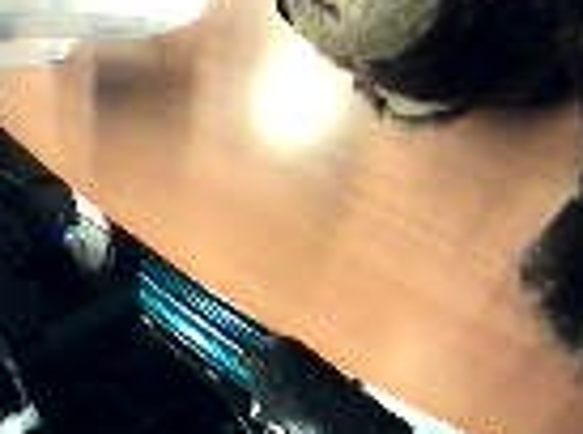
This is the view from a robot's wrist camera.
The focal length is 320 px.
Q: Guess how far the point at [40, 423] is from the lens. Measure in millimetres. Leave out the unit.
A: 485
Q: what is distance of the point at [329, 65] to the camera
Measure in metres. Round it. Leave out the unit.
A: 0.14
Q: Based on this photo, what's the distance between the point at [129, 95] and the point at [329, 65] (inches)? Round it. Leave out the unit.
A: 6
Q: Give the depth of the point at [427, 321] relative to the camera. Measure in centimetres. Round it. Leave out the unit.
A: 15
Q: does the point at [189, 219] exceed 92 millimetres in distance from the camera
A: yep
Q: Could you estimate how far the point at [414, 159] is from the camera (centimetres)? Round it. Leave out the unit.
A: 13
